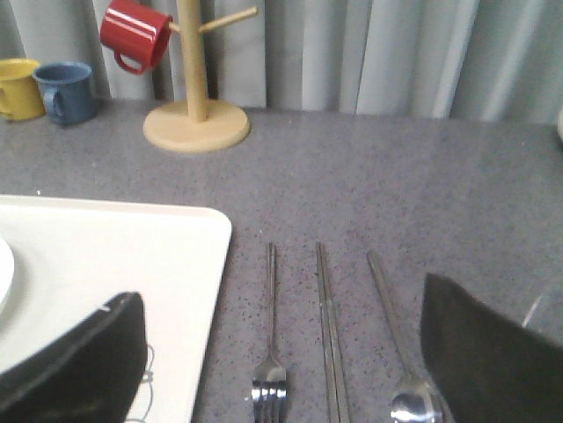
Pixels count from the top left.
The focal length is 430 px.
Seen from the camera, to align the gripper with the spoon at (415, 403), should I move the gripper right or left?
right
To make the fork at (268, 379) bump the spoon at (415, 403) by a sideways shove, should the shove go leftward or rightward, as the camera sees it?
rightward
